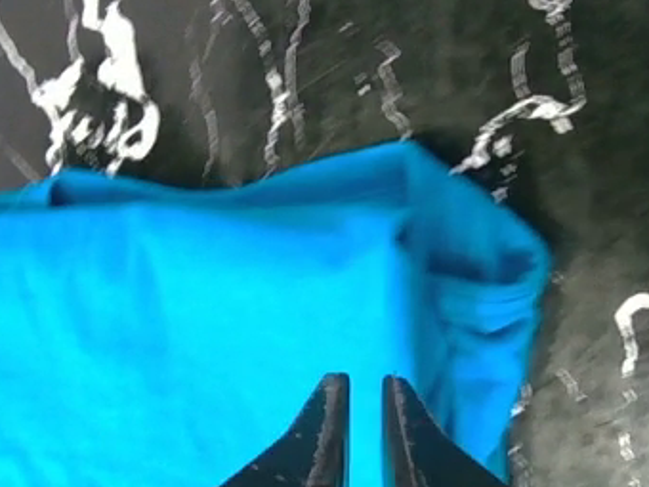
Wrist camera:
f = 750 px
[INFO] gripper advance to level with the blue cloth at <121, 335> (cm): 7.0
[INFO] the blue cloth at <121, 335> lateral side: left
